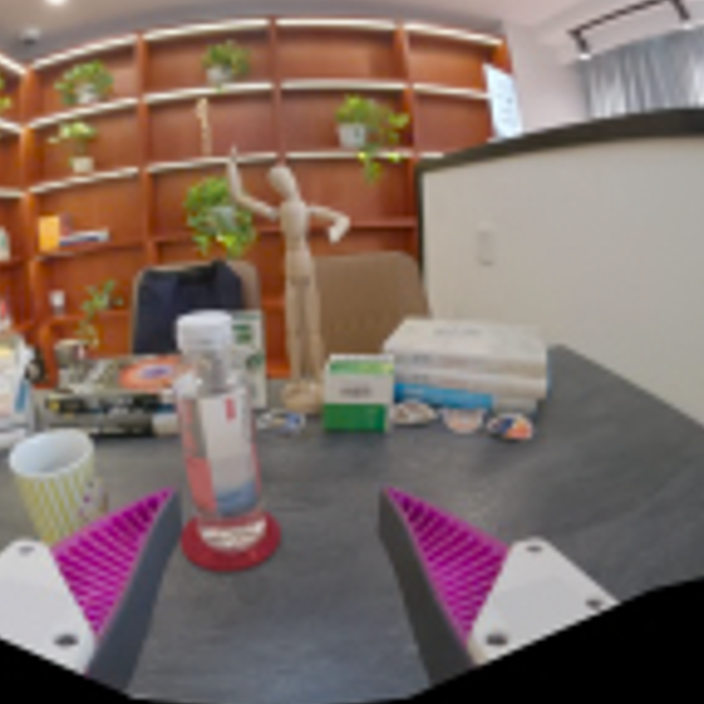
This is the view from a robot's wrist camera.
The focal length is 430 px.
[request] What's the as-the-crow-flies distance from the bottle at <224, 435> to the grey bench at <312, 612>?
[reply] 14.8 centimetres
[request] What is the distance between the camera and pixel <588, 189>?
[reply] 64.9 centimetres
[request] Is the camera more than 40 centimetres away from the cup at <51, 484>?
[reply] no
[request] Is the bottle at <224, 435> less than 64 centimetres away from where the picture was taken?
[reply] yes
